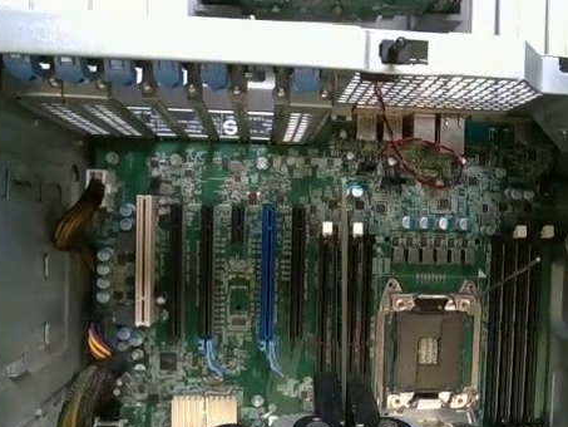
Identify whichever of the spot at pixel (459,89) and the ram at (342,318) lies farther from the camera. Tell me briefly. -> I think the ram at (342,318).
Estimate how far the spot at pixel (470,20) lies from the spot at pixel (351,167) in the physical scene. [m] A rough figure will do. Tell me briefly. -> Looks like 0.15 m.
Tell me the distance from the viewpoint to the socket at (428,347). [m] A rough figure will do. Tell me briefly. -> Around 0.35 m.
